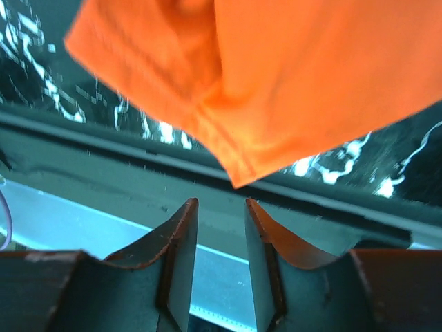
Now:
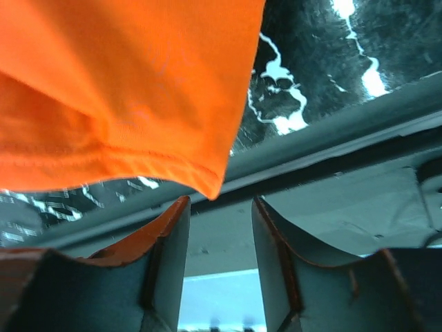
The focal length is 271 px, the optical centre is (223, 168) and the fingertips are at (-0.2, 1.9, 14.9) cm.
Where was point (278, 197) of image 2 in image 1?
[269, 208]
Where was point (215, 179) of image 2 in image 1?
[250, 176]
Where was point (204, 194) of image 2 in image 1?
[232, 178]
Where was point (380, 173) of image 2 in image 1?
[336, 230]
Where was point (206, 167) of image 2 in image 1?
[251, 166]
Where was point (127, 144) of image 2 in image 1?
[213, 114]
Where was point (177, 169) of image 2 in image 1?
[227, 150]
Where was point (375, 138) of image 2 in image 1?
[349, 208]
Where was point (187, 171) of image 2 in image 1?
[233, 157]
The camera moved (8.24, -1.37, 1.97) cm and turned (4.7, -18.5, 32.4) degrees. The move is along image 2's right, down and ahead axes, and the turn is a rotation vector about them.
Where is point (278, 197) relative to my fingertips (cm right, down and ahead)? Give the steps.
Match in image 1: (269, 208)
Lens distortion: small
With the camera's turn undone = (269, 208) rotated by (-4.7, 18.5, -32.4) degrees = (388, 175)
Parallax in x = 388 − 278 = 110 px
Pixels from centre = 388 − 223 = 165 px
Depth = (focal length × move right − pixels from centre × move ahead) ÷ parallax = (271 × 8.24 − 165 × 1.97) ÷ 110 = (2233.04 − 325.05) ÷ 110 = 1907.99 ÷ 110 = 17.3 cm
Right of the camera = (x − centre x) × depth ÷ focal length = (278 − 223) × 17.3 ÷ 271 = 3.5 cm
Down from the camera = (y − centre y) × depth ÷ focal length = (197 − 168) × 17.3 ÷ 271 = 1.9 cm
From the fingertips = (right, down, depth) − fingertips = (3.5, 1.9, 17.3) − (-0.2, 1.9, 14.9) = (3.7, 0.0, 2.4) cm
Between the fingers? no
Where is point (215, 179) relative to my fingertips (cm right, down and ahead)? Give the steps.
Match in image 1: (250, 176)
Lens distortion: small
With the camera's turn undone = (250, 176) rotated by (-4.7, 18.5, -32.4) degrees = (347, 156)
Parallax in x = 347 − 215 = 132 px
Pixels from centre = 347 − 223 = 124 px
Depth = (focal length × move right − pixels from centre × move ahead) ÷ parallax = (271 × 8.24 − 124 × 1.97) ÷ 132 = (2233.04 − 244.28) ÷ 132 = 1988.76 ÷ 132 = 15.1 cm
Right of the camera = (x − centre x) × depth ÷ focal length = (215 − 223) × 15.1 ÷ 271 = -0.4 cm
Down from the camera = (y − centre y) × depth ÷ focal length = (179 − 168) × 15.1 ÷ 271 = 0.6 cm
From the fingertips = (right, down, depth) − fingertips = (-0.4, 0.6, 15.1) − (-0.2, 1.9, 14.9) = (-0.2, -1.3, 0.2) cm
Between the fingers? maybe
